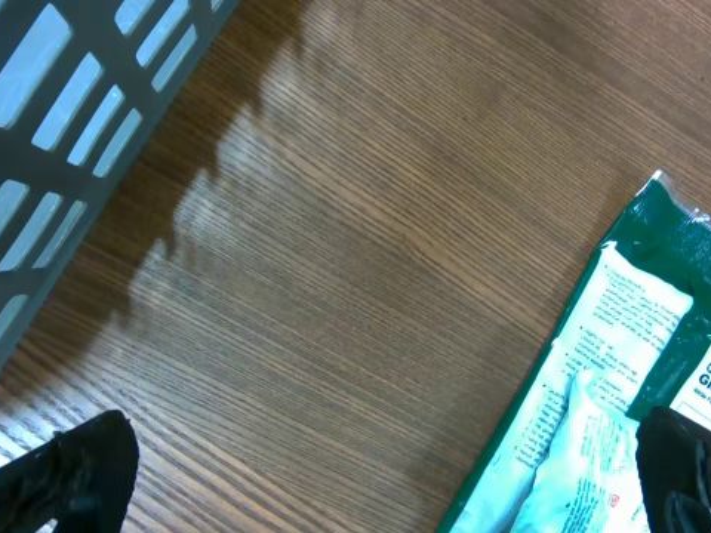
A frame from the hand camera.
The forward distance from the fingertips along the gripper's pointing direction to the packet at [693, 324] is 133 mm.
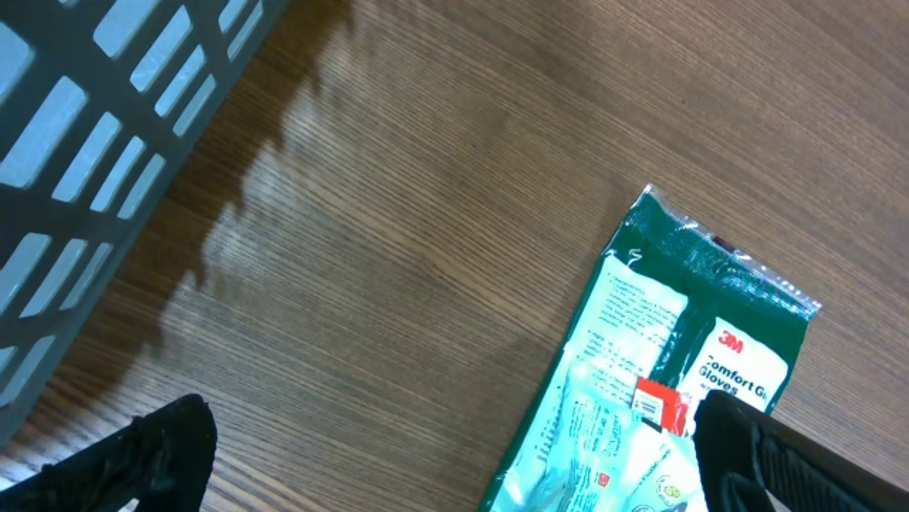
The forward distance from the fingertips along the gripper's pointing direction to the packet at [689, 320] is 144 mm.
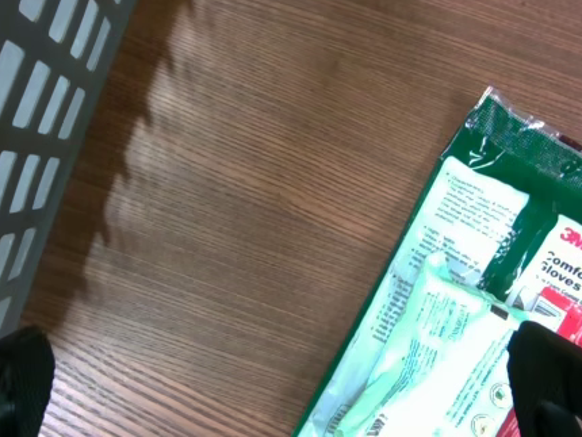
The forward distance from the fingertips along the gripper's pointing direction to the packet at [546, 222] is 149 mm.
